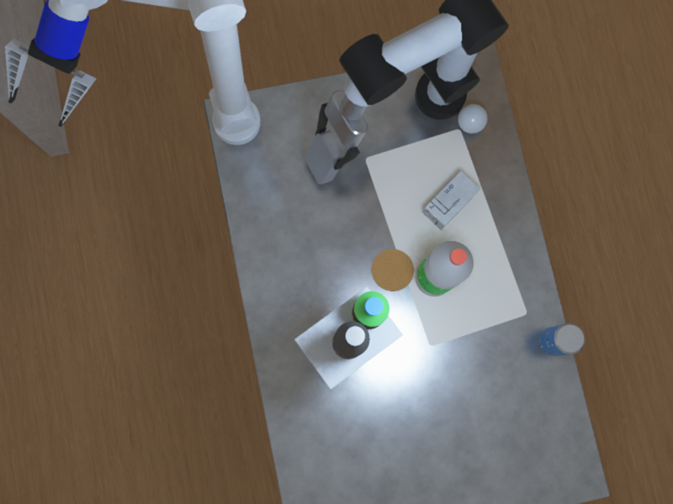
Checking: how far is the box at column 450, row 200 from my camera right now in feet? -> 6.0 feet.
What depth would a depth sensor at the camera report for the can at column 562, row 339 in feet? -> 5.7 feet.
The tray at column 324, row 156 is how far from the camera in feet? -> 5.9 feet.
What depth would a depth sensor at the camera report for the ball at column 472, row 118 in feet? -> 6.1 feet.
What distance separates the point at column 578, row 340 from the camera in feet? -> 5.7 feet.
